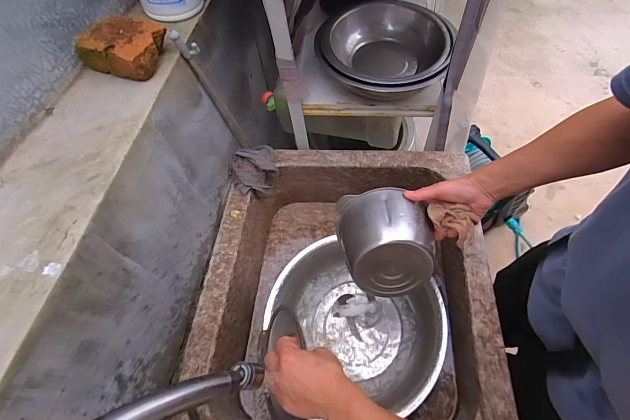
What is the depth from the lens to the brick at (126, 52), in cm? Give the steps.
Opposite edges: (77, 37), (160, 55)
Real span across the view ≈ 12.7 cm
Span in pixels = √((160 - 77)² + (55 - 37)²) = 85 px
Focal length ≈ 340 px
Depth = focal length × real span / span in pixels = 340 × 12.7 / 85 = 50.8 cm
